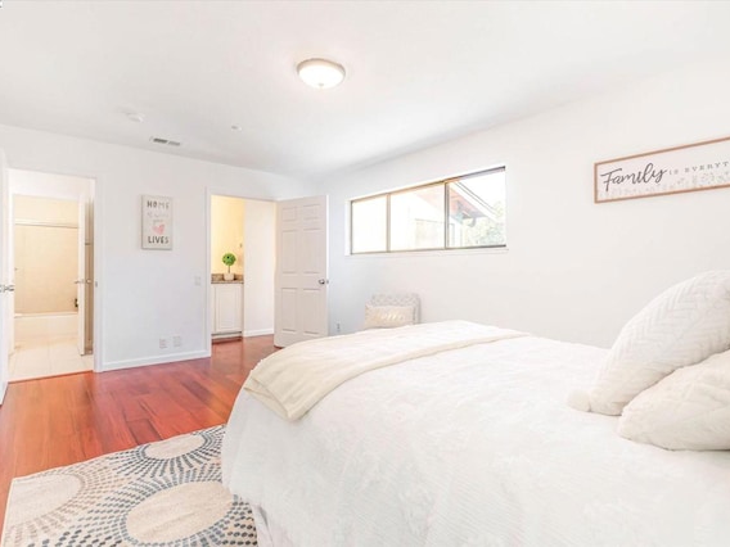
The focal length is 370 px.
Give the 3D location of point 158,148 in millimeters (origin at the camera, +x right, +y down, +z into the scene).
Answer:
(-2305, -1400, 4094)

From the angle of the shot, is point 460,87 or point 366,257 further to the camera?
point 366,257

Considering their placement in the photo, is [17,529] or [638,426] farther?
[17,529]

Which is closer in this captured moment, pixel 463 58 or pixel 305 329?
pixel 463 58

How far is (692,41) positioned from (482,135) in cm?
158

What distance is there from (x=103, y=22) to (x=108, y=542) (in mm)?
2519

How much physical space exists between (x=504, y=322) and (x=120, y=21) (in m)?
3.44

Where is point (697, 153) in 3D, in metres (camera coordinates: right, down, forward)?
(2.13, -0.77, 2.35)

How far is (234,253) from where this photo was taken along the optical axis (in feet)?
21.1

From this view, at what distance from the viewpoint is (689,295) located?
89cm

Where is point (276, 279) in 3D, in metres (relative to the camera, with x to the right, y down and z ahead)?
(-1.29, 0.09, 5.37)

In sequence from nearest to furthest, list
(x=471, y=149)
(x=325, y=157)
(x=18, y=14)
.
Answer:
(x=18, y=14) → (x=471, y=149) → (x=325, y=157)

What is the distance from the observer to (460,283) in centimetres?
370

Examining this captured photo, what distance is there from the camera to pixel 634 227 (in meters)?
2.61

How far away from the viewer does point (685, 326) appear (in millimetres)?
869

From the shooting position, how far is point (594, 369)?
1.34m

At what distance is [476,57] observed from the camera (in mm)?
2293

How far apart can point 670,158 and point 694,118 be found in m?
0.26

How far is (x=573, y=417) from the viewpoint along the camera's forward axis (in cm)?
92

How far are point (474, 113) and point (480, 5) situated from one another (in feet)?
4.28

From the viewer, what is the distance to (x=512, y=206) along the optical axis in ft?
10.8

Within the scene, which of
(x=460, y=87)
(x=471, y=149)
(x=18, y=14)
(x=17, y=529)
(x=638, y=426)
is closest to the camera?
(x=638, y=426)

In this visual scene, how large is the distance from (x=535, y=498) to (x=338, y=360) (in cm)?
83
